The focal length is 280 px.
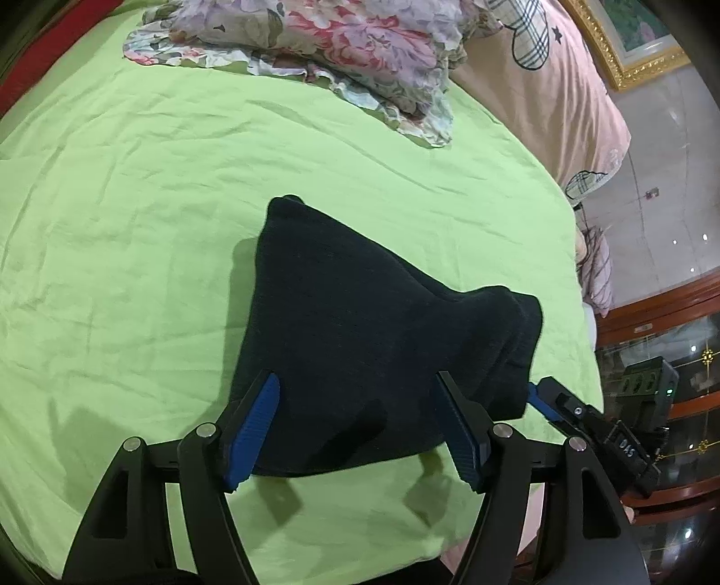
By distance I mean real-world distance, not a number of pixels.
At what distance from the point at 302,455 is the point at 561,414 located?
0.180 metres

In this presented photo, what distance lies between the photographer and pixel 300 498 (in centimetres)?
16.4

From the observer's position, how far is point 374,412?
0.489 feet

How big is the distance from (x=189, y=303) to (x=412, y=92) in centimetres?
35.4

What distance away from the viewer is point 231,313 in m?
0.173

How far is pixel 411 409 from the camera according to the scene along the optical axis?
0.158 metres

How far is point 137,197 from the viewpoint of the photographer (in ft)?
0.474

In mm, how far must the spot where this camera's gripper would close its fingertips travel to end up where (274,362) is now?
42

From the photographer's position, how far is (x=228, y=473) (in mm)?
61

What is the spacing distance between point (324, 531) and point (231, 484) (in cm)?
16.6

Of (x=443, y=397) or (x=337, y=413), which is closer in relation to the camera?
(x=443, y=397)

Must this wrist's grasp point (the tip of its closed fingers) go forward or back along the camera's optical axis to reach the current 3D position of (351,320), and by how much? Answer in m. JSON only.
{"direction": "forward", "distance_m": 0.022}

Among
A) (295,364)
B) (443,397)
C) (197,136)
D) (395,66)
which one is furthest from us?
(395,66)

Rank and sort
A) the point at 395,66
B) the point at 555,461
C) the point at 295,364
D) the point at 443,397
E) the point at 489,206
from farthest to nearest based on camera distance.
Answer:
the point at 489,206
the point at 395,66
the point at 295,364
the point at 443,397
the point at 555,461

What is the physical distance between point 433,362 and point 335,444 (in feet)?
0.262

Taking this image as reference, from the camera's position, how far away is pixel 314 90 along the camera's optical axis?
0.244 meters

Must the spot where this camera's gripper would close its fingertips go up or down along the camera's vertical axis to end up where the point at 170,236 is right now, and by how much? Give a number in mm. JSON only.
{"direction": "up", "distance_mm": 81}

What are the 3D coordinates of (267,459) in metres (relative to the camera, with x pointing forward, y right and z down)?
(0.128, -0.048, 0.085)

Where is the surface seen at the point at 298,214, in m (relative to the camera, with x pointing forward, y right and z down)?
(0.153, -0.033, -0.051)

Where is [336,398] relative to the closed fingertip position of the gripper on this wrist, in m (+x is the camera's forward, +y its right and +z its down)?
(0.012, -0.009, 0.016)

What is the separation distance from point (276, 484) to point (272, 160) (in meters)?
0.257

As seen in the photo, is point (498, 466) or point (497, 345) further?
point (497, 345)

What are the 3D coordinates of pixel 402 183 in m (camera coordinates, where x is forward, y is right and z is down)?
(0.298, 0.055, -0.139)

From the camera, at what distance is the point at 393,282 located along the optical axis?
170 millimetres

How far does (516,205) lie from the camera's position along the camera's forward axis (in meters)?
0.434

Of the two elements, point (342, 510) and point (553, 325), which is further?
point (553, 325)

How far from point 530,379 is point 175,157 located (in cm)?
49.5
